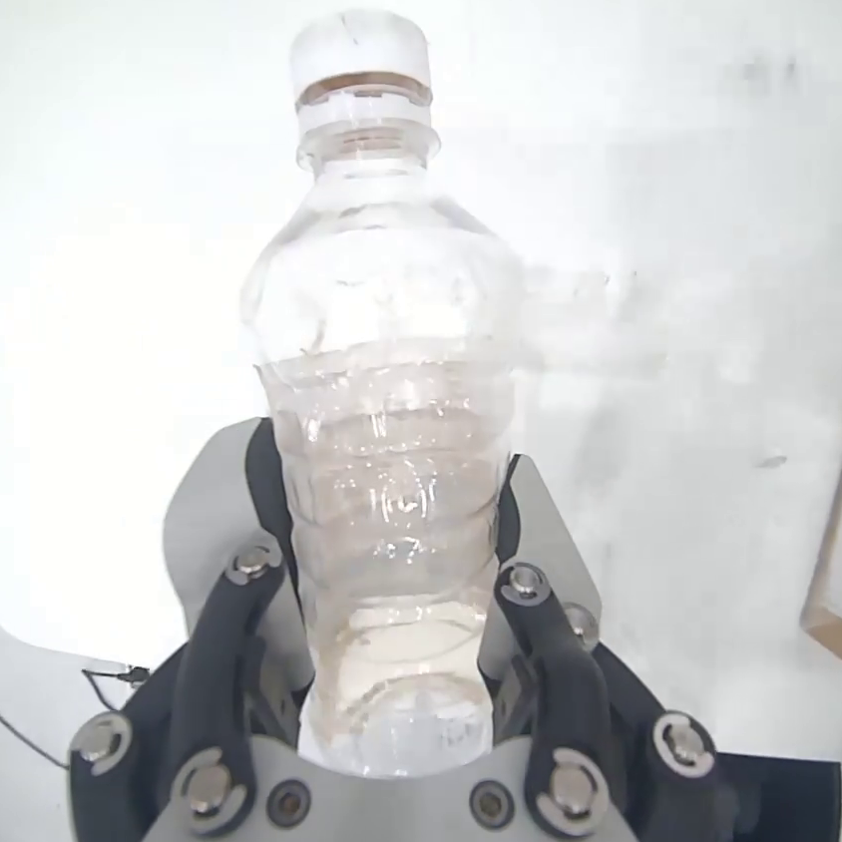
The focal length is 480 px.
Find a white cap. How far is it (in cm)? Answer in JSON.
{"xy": [357, 40], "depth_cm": 9.3}
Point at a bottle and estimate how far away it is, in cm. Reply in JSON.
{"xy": [375, 307], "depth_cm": 9.8}
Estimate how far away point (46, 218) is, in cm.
23.9
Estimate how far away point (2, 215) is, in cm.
24.2
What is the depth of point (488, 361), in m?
0.11
